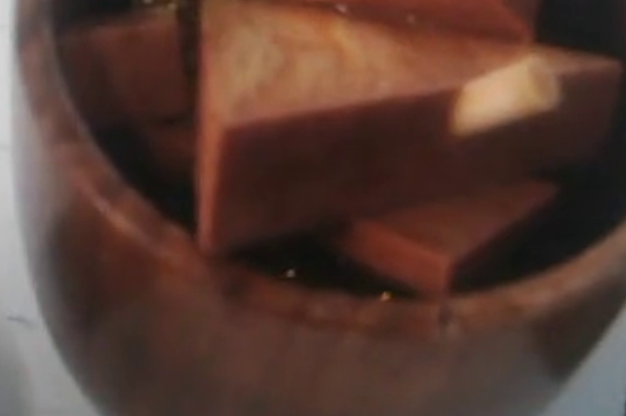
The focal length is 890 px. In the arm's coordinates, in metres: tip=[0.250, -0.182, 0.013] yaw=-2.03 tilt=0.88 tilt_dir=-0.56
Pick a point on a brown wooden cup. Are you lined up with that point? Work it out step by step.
Brown wooden cup: pixel (359, 272)
Going straight down, the gripper lands at: (278, 358)
Error right in the picture ≈ 0.000 m
Error up in the picture ≈ -0.005 m (as if seen from straight overhead; perspective puts the point's pixel above the landing spot)
Picture right, in the arm's axes = (cos(yaw), sin(yaw)) = (cos(-2.03), sin(-2.03)) = (-0.443, -0.896)
Picture up, in the arm's axes = (-sin(yaw), cos(yaw)) = (0.896, -0.443)
Move = error right × picture right + error up × picture up = 0.000 × (-0.443, -0.896) + (-0.005) × (0.896, -0.443) = (-0.004, 0.002) m
New position = tip + move = (0.250, -0.182) + (-0.004, 0.002) = (0.246, -0.180) m
Distance to move = √((-0.004)² + 0.002²) = 0.004 m
Lined up (within 0.02 m)? 0.004 < 0.02, so yes
